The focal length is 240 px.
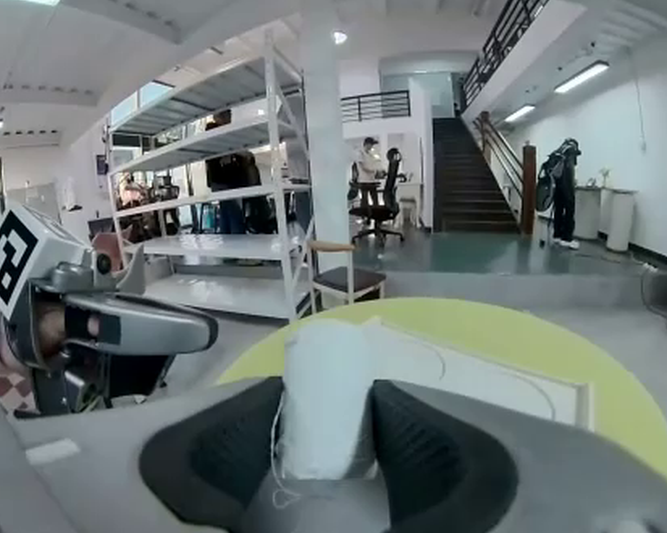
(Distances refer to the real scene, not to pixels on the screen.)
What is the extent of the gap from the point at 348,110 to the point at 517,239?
5.903 meters

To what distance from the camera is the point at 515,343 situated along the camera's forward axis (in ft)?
1.149

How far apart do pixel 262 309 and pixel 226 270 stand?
1054 mm

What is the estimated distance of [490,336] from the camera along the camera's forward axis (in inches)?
14.98

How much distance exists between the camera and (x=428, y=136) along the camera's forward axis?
3.036 metres

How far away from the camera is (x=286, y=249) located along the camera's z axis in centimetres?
150.6

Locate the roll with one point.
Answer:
(327,394)

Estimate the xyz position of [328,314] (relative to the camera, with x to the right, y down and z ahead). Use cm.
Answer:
(-1.0, 9.9, 50.2)

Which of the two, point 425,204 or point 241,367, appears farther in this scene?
point 425,204

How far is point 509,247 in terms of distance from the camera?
94.58 inches

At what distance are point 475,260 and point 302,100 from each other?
2042 millimetres

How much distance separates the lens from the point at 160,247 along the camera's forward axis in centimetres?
191.2

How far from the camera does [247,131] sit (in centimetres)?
149.3

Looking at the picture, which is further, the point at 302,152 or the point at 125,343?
the point at 302,152

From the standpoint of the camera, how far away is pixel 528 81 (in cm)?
258.9

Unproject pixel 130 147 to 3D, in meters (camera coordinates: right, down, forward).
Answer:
(-4.926, -2.857, 4.523)

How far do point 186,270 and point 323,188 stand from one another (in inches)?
81.26

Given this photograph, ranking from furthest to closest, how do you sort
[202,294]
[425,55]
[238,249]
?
[425,55], [202,294], [238,249]
